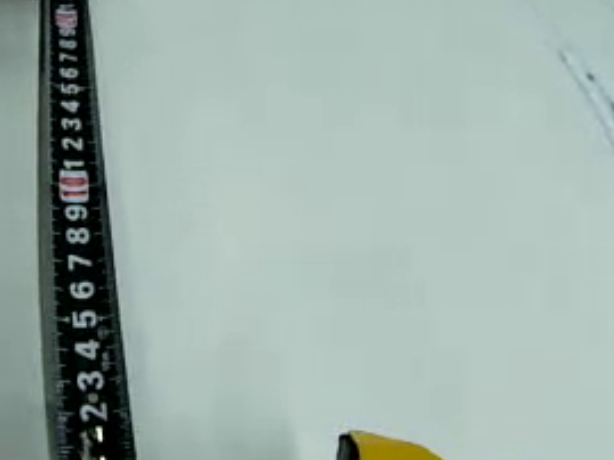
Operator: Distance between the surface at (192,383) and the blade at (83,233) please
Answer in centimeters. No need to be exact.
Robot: approximately 6 centimeters
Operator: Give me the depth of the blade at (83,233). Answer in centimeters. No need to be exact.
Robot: approximately 15 centimeters
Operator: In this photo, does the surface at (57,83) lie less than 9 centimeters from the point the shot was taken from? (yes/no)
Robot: no
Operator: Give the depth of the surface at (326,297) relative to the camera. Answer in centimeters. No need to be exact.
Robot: approximately 19 centimeters
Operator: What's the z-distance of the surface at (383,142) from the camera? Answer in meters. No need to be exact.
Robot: approximately 0.23 meters
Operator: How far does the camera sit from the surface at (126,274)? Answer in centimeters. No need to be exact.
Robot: approximately 16 centimeters
